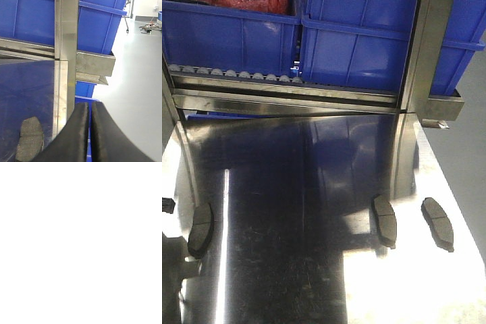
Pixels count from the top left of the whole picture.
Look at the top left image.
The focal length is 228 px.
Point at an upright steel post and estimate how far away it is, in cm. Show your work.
Pixel: (67, 27)
Edge pixels: (54, 48), (76, 48)
Span in the image = 76 − 54 = 22 px
Physical span ≈ 6.4 cm
Depth = focal length × physical span / span in the image = 228 × 6.4 / 22 = 66.3 cm
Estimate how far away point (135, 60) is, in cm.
296.1
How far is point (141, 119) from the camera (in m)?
1.80
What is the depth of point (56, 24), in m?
0.63
